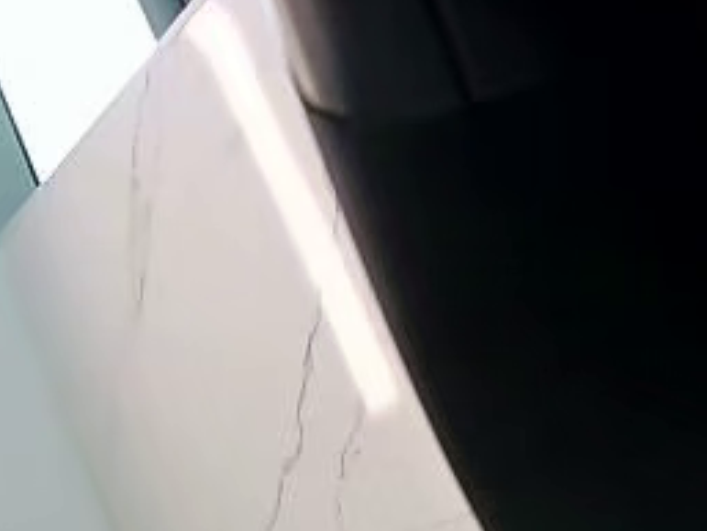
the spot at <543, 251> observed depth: 5.0 centimeters
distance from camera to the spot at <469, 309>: 5.3 centimeters
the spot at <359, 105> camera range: 5.0 centimeters
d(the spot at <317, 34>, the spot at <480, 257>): 1.7 centimeters
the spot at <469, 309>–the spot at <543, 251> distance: 0.6 centimeters
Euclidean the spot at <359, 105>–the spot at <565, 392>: 2.2 centimeters
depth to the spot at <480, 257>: 5.1 centimeters
